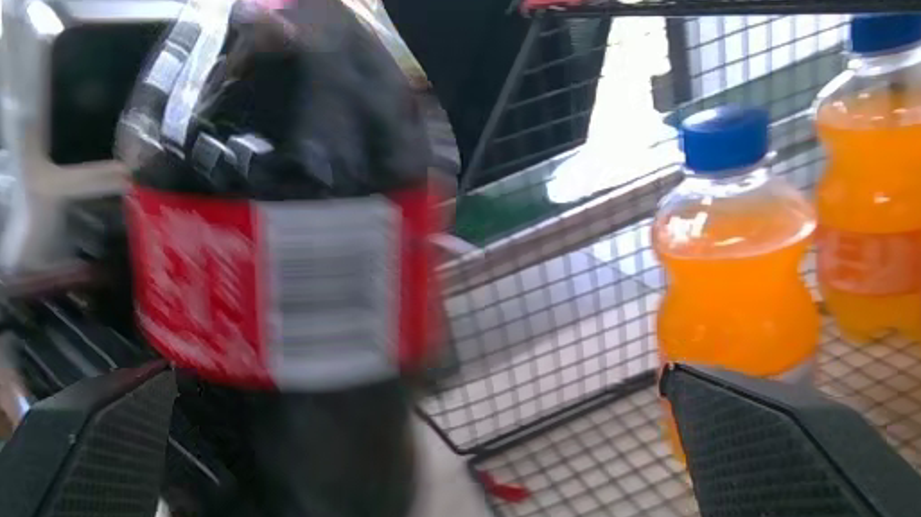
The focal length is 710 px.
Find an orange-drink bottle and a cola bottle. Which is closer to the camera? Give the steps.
Orange-drink bottle: pixel (735, 227), depth ≈ 25.9 cm
Cola bottle: pixel (288, 142), depth ≈ 11.0 cm
Comparison: 11.0 < 25.9
Closer to the camera: cola bottle
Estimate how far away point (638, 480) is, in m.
0.331
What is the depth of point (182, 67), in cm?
11.8
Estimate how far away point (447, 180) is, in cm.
12.6
